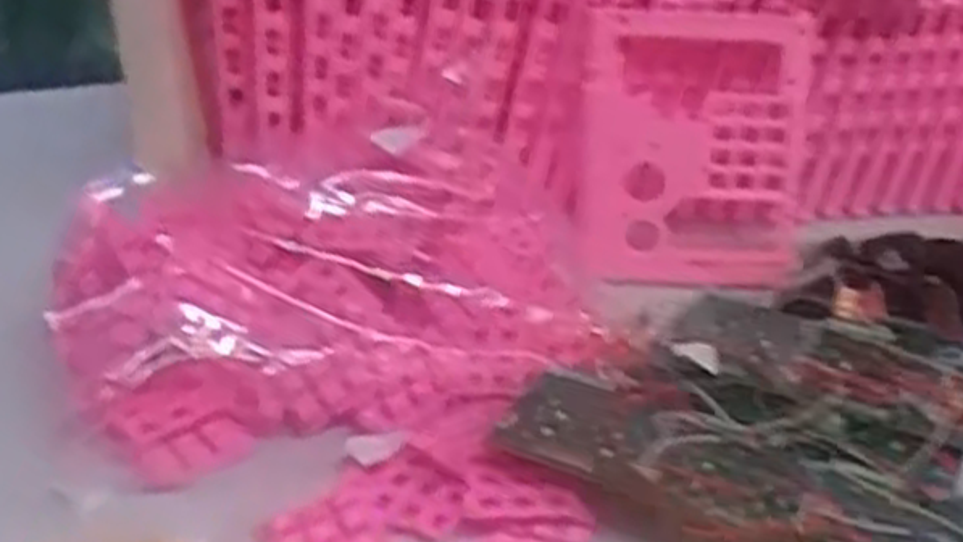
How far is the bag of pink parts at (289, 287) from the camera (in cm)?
60.7
